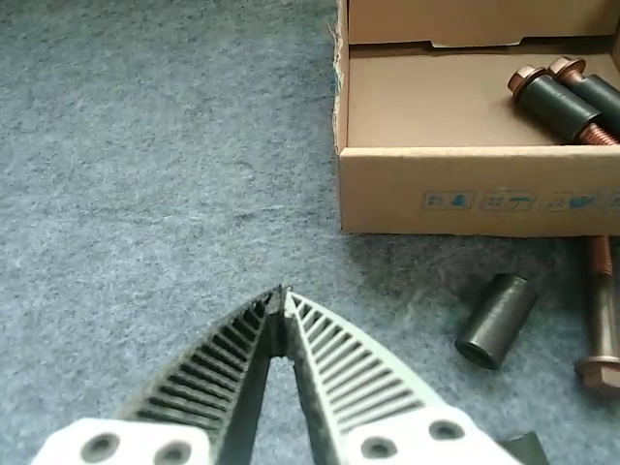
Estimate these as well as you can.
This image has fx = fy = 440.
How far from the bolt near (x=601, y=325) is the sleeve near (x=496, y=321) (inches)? Roughly 1.6 in.
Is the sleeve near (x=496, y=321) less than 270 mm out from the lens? yes
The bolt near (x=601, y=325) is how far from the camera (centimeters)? Around 16.5 cm.
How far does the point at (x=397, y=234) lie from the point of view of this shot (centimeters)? The point at (x=397, y=234) sits about 20.3 cm away.
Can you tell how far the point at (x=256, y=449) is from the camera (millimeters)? It's 164 mm away.
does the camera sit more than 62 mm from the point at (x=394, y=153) yes
